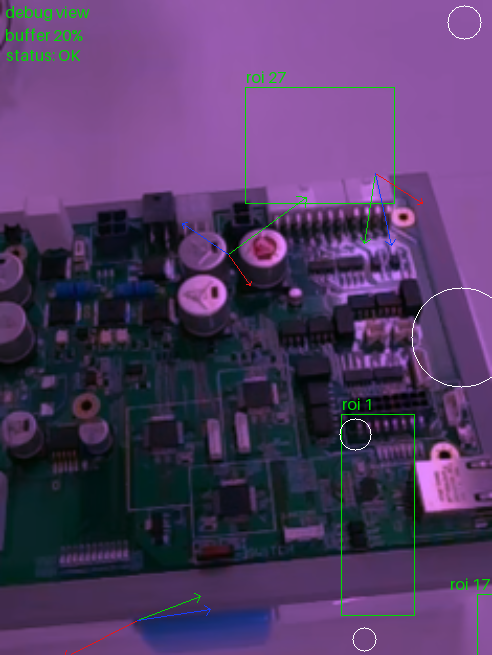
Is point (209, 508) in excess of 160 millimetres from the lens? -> Yes.
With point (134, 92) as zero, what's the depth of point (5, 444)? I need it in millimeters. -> Approx. -305 millimetres.
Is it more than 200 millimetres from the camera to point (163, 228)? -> Yes.
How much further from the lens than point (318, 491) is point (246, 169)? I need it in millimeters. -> Approx. 259 millimetres.
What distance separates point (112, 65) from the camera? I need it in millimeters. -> Approx. 581 millimetres.
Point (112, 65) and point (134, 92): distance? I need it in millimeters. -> Approx. 38 millimetres.
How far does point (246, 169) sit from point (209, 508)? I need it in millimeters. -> Approx. 309 millimetres.
